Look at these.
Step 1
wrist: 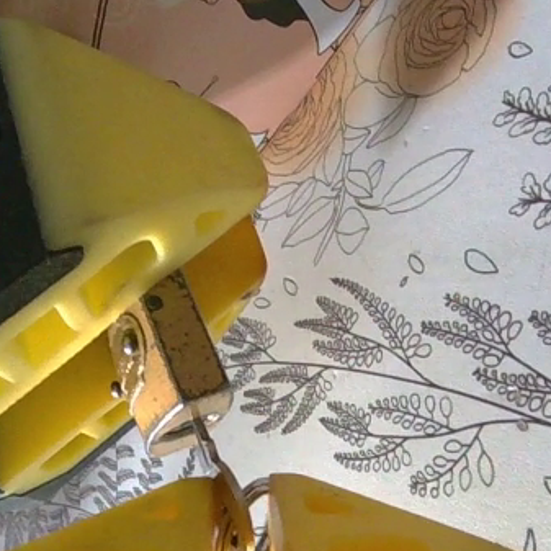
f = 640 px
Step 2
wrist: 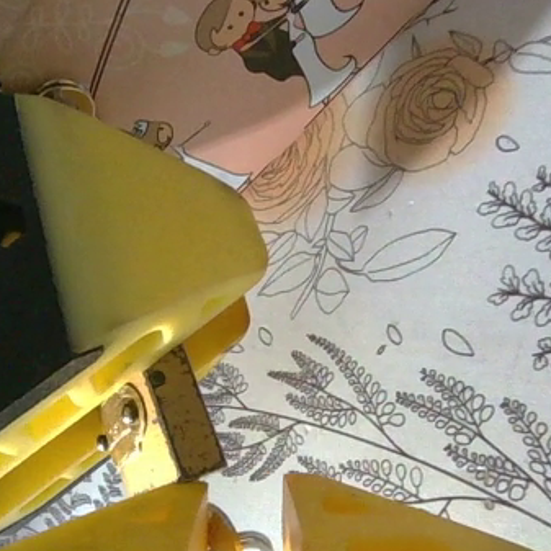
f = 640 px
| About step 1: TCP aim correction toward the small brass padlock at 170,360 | 1.0 centimeters to the left, 2.2 centimeters up |
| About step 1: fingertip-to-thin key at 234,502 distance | 0.2 centimeters |
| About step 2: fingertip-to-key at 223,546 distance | 0.9 centimeters |
